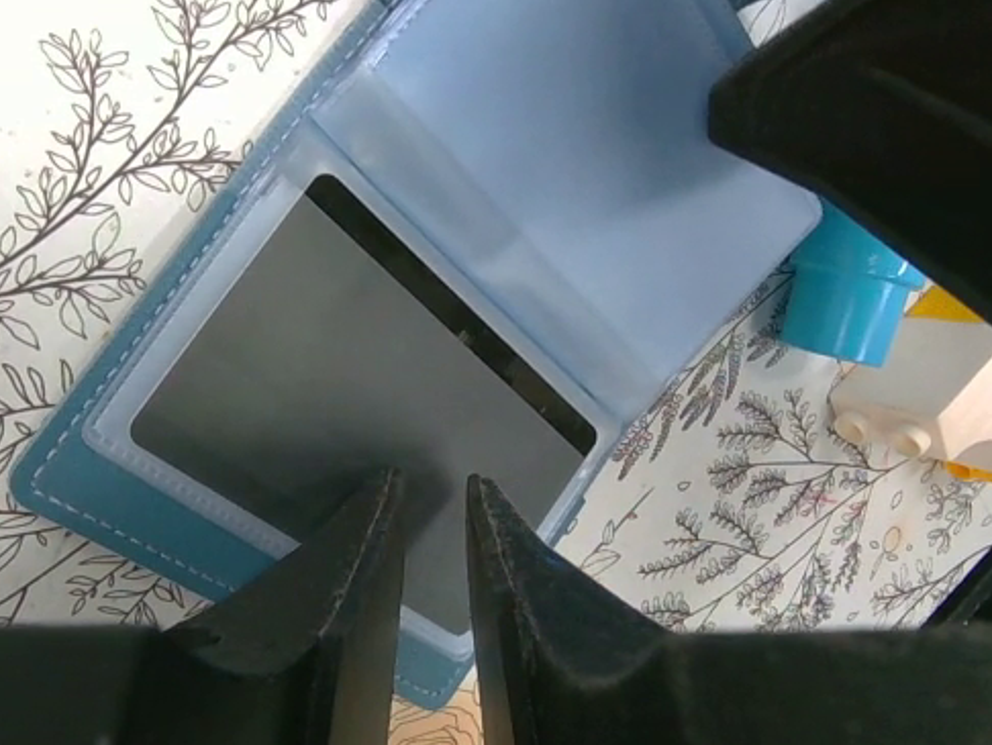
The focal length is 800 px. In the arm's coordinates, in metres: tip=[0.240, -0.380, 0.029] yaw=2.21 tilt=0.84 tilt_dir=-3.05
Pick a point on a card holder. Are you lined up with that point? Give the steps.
Card holder: pixel (505, 113)
Spot straight below the gripper: (412, 481)
Error right in the image ≈ 0.014 m
Error up in the image ≈ 0.068 m
Image right, in the arm's axes = (cos(yaw), sin(yaw)) = (cos(2.21), sin(2.21)) = (-0.597, 0.803)
Image up, in the arm's axes = (-sin(yaw), cos(yaw)) = (-0.803, -0.597)
Move = error right × image right + error up × image up = 0.014 × (-0.597, 0.803) + 0.068 × (-0.803, -0.597) = (-0.063, -0.029) m
Goal = tip + move = (0.240, -0.380) + (-0.063, -0.029) = (0.177, -0.409) m
Distance to move = √((-0.063)² + (-0.029)²) = 0.069 m
Lined up (within 0.02 m)? 0.069 ≥ 0.02, so no
